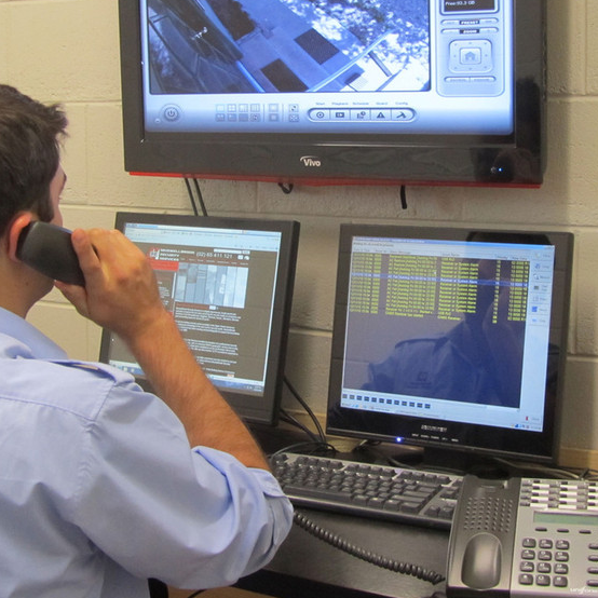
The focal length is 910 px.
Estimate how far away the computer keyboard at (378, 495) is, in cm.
141.5
